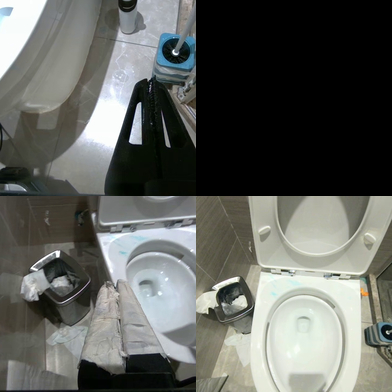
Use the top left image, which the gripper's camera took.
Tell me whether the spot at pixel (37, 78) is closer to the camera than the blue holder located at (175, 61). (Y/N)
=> Y
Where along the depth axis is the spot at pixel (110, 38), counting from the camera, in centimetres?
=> The depth of the spot at pixel (110, 38) is 72.3 centimetres.
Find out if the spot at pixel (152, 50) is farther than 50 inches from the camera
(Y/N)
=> N
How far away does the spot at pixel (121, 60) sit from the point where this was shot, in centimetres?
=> From the viewpoint of this photo, the spot at pixel (121, 60) is 69.8 centimetres away.
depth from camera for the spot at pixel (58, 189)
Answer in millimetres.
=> The spot at pixel (58, 189) appears at a camera distance of 629 millimetres.
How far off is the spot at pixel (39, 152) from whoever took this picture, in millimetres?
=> In camera coordinates, the spot at pixel (39, 152) has a depth of 675 millimetres.
